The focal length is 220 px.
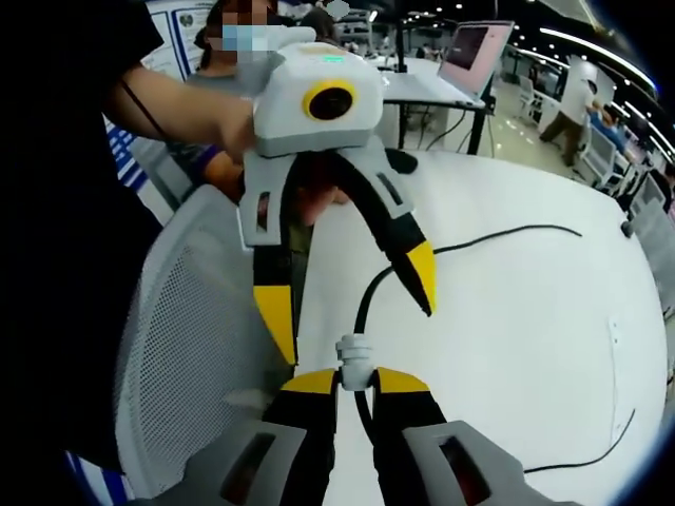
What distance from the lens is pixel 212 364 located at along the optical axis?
20.6 cm

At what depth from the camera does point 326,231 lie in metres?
0.348

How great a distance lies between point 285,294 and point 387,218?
0.076 m

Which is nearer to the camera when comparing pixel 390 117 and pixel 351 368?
pixel 351 368

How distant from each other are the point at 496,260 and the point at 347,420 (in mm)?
306

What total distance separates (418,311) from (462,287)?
7.5cm

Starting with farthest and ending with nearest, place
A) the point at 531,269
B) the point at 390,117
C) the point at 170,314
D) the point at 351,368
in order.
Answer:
the point at 390,117, the point at 531,269, the point at 170,314, the point at 351,368

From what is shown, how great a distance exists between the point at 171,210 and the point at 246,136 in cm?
62.6

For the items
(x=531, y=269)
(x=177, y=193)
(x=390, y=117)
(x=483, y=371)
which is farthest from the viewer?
(x=390, y=117)

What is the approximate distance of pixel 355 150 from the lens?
0.450 feet

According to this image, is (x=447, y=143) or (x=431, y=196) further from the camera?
(x=447, y=143)

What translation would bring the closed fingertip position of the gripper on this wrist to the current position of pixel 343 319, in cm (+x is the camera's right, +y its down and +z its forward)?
(-0.9, 1.0, 14.4)

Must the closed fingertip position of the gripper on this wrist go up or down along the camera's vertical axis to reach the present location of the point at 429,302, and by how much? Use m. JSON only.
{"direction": "up", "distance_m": 0.035}

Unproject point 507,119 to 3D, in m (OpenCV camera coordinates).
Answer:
(2.665, -2.361, 2.394)

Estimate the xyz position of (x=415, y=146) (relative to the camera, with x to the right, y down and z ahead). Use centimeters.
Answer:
(61.1, -104.4, 175.1)

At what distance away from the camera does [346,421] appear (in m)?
0.201

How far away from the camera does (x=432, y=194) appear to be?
0.379m

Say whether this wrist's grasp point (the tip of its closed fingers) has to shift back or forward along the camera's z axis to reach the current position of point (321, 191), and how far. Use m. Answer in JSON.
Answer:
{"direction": "forward", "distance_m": 0.042}

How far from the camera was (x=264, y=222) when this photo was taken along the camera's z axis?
12.1cm

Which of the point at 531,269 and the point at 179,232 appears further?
the point at 531,269

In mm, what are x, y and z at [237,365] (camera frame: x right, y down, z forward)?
(-136, 129, 232)

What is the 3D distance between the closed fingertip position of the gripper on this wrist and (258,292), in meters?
0.070

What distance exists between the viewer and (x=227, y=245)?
0.821 ft

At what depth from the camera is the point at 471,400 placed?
195 millimetres

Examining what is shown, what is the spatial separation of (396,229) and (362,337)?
68 mm

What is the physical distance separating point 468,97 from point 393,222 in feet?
1.515

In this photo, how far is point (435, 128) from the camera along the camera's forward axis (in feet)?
5.954
